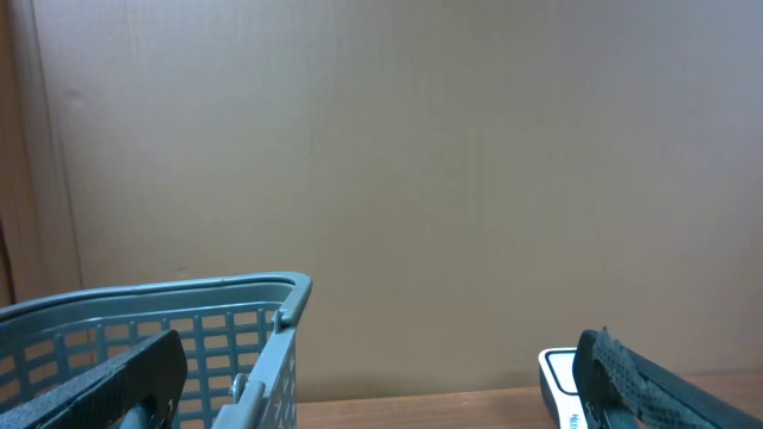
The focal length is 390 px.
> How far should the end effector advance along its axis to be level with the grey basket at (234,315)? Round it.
roughly 0.26 meters
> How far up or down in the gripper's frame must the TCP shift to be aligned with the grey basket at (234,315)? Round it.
down 0.21 meters
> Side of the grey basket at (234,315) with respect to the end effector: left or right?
left
